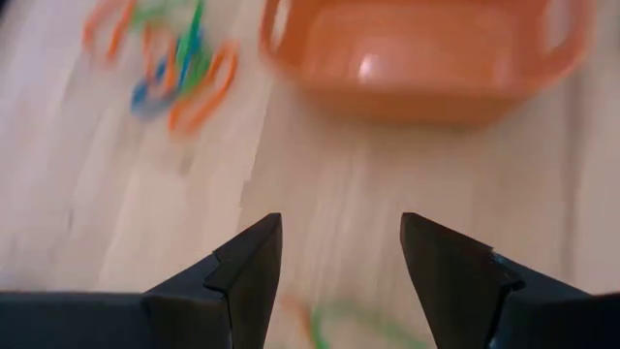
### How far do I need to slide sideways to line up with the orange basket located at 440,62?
Right 7.3 cm.

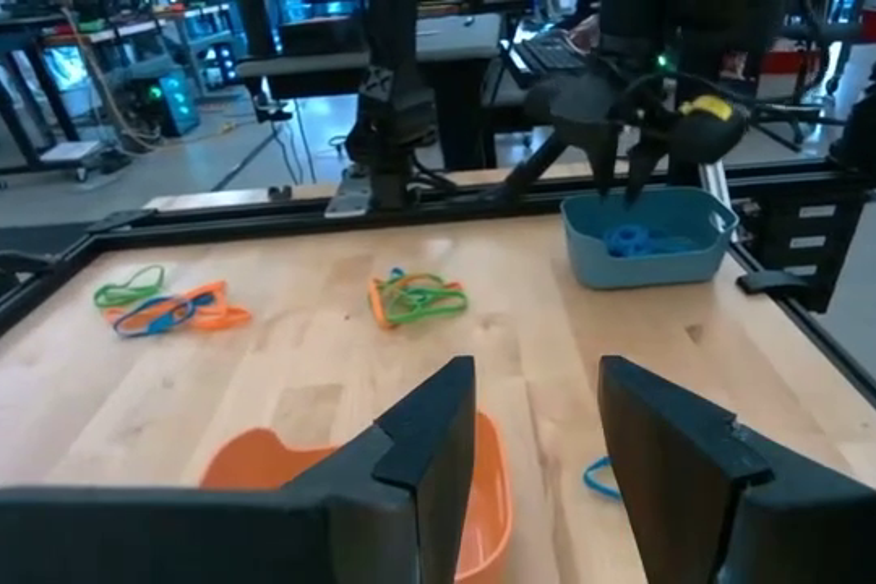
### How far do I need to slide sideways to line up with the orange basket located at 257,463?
Left 14.3 cm.

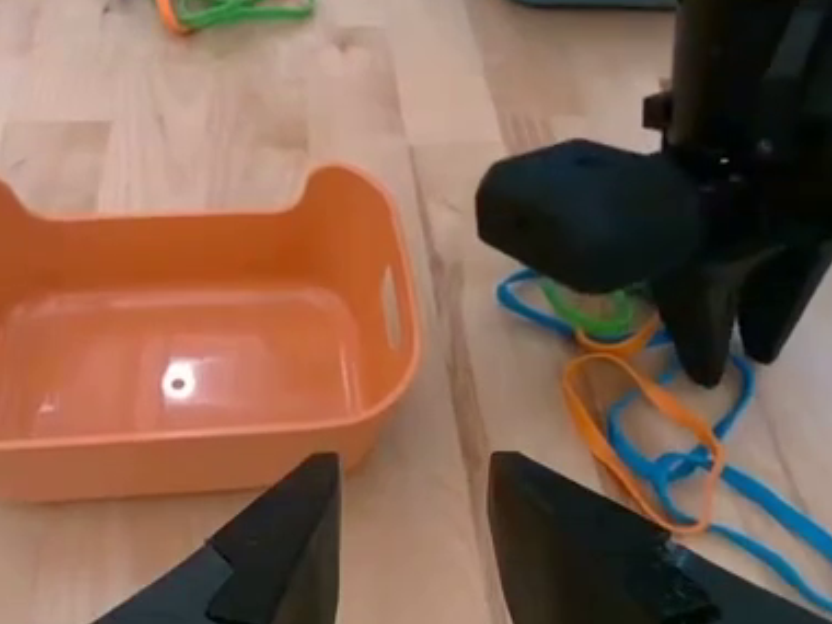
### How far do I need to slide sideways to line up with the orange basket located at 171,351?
Left 7.7 cm.

